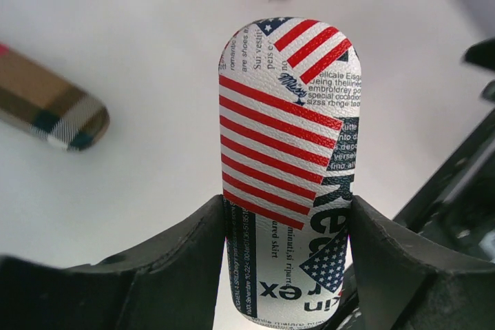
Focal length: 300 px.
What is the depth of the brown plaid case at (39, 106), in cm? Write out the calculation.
True size ≈ 6.0 cm
Edge pixels: (26, 131), (58, 75)
Size in the image = √((58 - 26)² + (131 - 75)²) = 64 px
Distance = focal length × true size / size in the image = 300 × 6.0 / 64 = 28.1 cm
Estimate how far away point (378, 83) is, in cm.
45.7
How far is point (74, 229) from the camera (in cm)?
28.6
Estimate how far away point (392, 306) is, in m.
0.09
